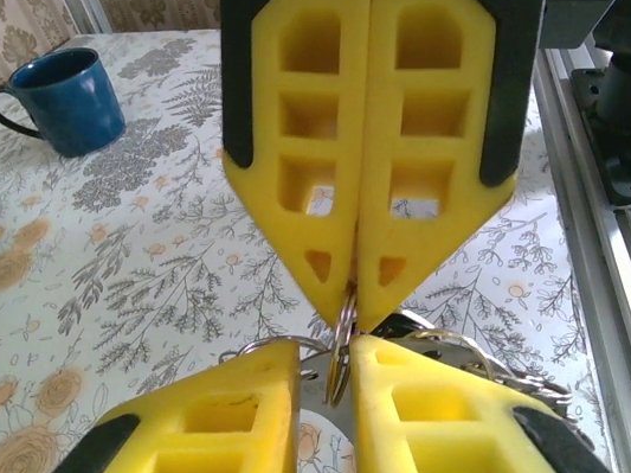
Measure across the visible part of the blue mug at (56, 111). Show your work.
Real span: about 11.2 cm
Edge pixels: (32, 60), (77, 156)
Span in the image = sqrt((77 - 32)^2 + (156 - 60)^2) = 106 px
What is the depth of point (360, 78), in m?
0.075
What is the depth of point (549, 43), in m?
0.119
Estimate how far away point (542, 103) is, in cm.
45.8
